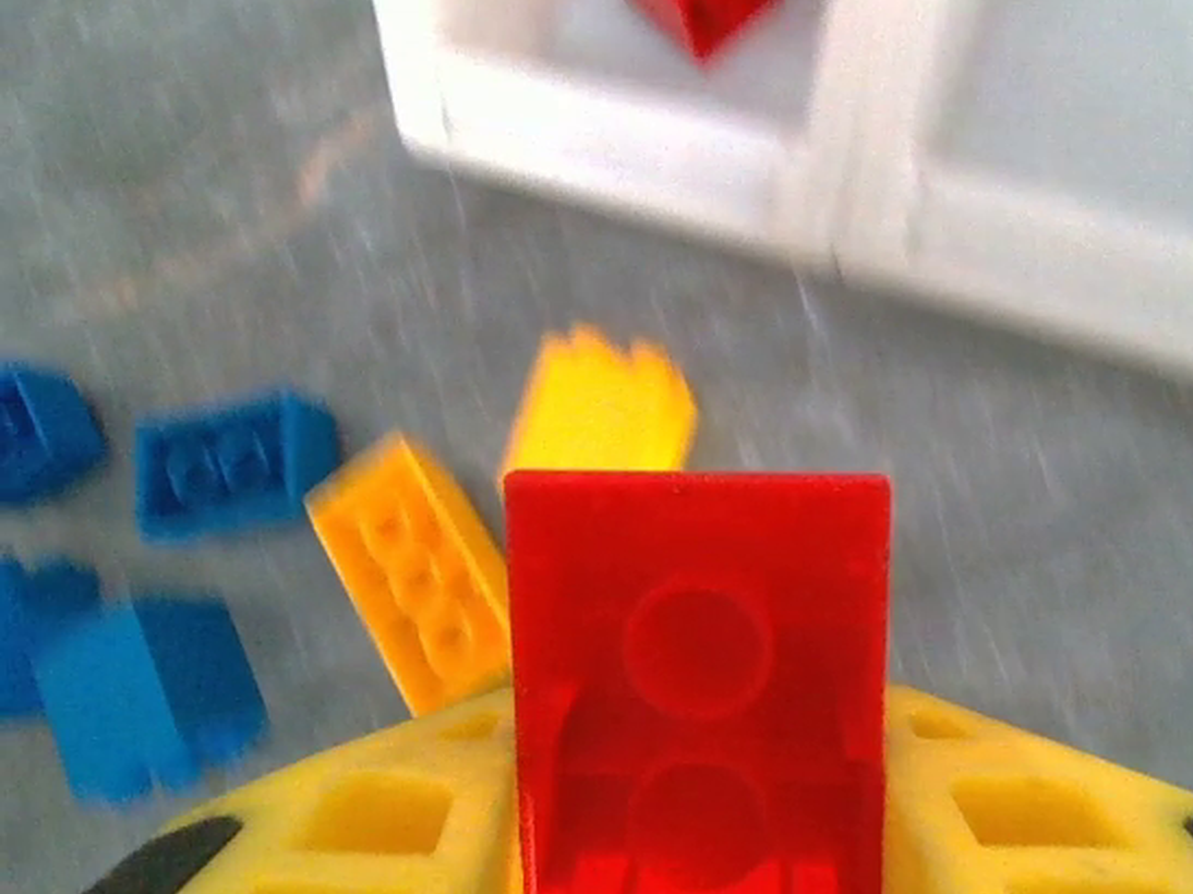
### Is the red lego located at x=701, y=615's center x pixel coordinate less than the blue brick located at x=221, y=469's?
no

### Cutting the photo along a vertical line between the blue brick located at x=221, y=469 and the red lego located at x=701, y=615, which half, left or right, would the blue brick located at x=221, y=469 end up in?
left

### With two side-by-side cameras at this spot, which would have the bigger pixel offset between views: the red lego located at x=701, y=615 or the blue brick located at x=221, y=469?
the red lego

